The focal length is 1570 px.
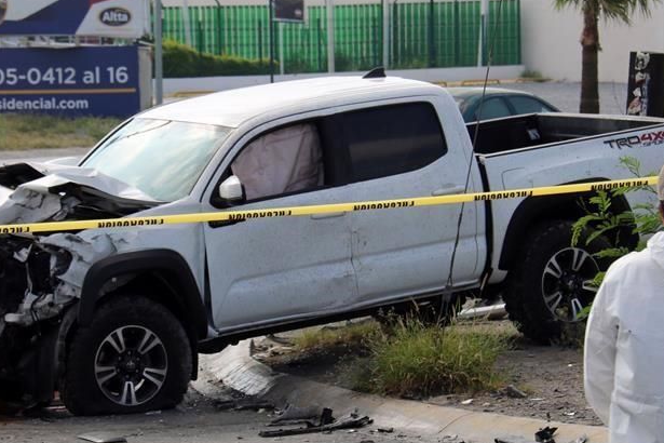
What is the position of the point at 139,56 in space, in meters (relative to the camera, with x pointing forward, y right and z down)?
(43.88, -5.39, -4.62)

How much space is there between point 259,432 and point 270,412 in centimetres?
82

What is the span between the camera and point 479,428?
8.71 m

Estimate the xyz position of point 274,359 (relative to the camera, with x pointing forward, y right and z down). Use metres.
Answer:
(11.16, -0.41, 0.98)

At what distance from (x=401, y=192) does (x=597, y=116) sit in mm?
2869

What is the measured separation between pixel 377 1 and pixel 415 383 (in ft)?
185

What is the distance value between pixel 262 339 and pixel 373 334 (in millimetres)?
1231

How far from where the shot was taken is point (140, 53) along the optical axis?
4388 cm

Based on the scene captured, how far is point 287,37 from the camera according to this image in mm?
58979

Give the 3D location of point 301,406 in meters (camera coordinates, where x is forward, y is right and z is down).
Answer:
(9.78, -0.19, 1.16)

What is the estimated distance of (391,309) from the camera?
10.5 m

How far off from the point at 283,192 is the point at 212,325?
3.22 ft

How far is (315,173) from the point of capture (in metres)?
10.1

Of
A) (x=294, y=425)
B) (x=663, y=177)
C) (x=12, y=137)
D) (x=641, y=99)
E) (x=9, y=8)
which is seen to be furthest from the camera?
(x=9, y=8)

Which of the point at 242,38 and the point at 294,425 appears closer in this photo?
the point at 294,425

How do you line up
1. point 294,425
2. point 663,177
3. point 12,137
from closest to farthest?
point 663,177
point 294,425
point 12,137

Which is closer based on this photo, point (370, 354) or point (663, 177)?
point (663, 177)

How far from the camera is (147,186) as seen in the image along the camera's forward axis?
984cm

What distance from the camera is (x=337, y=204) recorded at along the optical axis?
9.98 m

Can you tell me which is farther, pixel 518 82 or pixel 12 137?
pixel 518 82

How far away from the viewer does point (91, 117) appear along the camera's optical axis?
4347cm

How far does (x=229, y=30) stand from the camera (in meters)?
58.3

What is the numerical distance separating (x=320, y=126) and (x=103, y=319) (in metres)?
1.99
